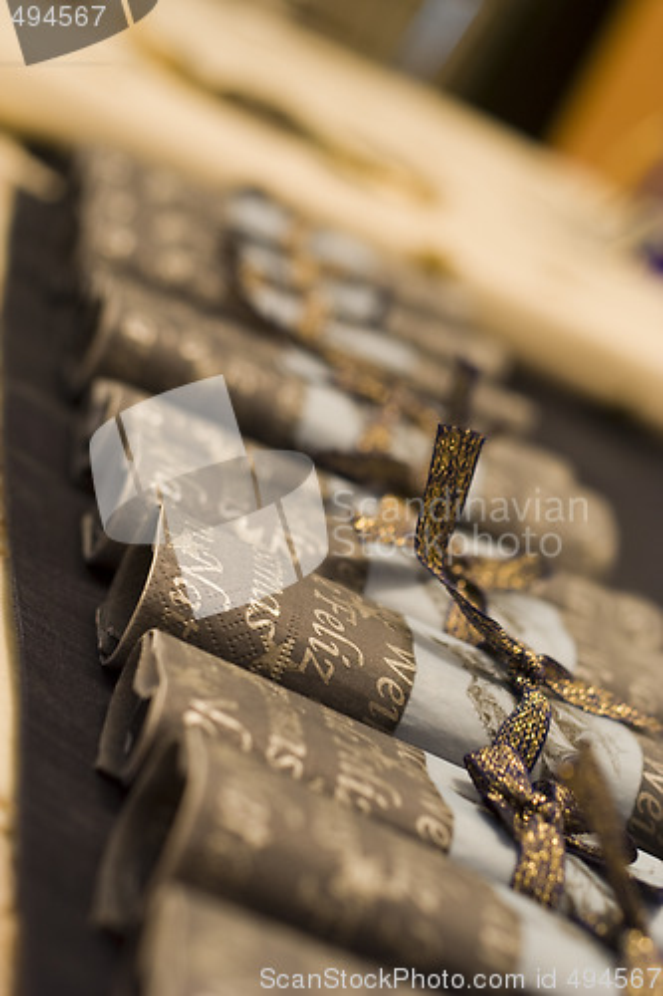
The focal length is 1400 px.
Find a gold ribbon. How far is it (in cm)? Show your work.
Pixel: (490, 634)
Endpoints: (439, 427), (646, 730)
Apparent span = sqrt((646 - 439)**2 + (730 - 427)**2) = 367 px
Actual span ~ 8.0 cm
Distance from the camera = focal length * actual span / apparent span = 1400 * 8.0 / 367 = 30.5 cm
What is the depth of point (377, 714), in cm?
28.8
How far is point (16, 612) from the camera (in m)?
0.291
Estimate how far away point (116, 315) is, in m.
0.372
